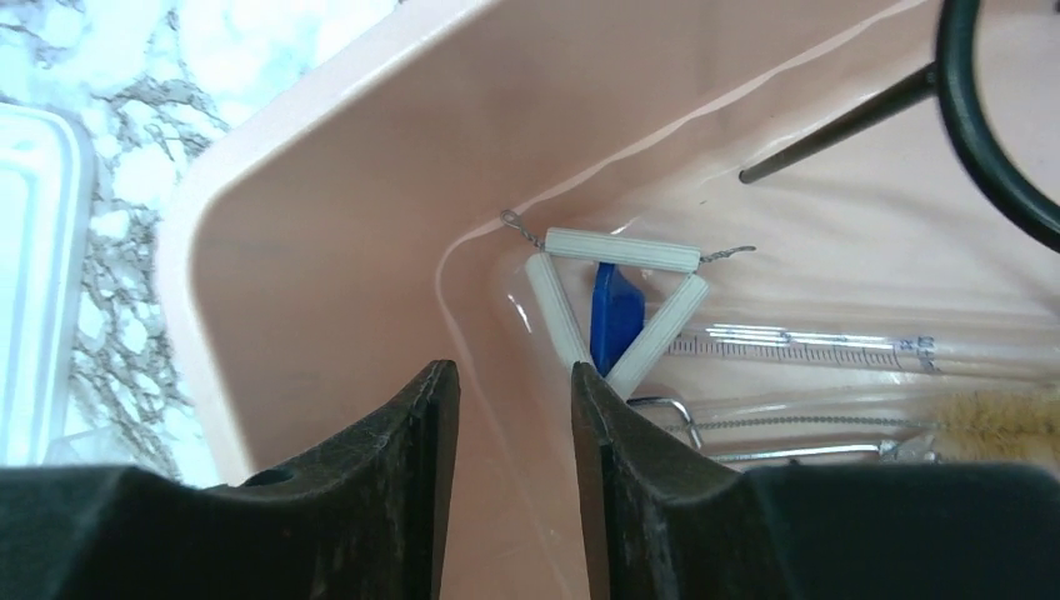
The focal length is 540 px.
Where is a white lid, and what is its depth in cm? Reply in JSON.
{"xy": [45, 155], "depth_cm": 34.0}
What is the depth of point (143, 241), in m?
0.331
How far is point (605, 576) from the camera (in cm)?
7.9
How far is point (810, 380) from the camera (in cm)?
20.7
